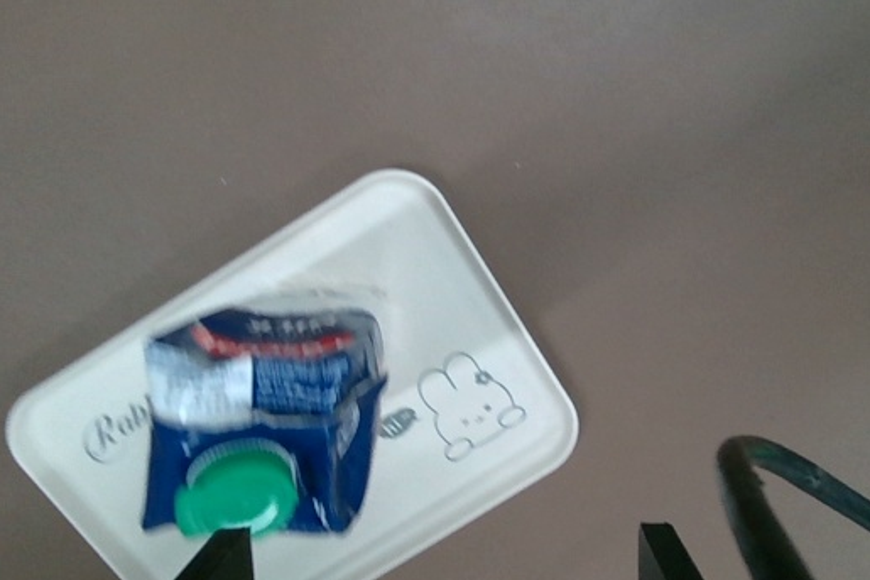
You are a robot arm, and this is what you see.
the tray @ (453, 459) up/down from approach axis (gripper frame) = down 0.075 m
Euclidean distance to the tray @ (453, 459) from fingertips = 0.265 m
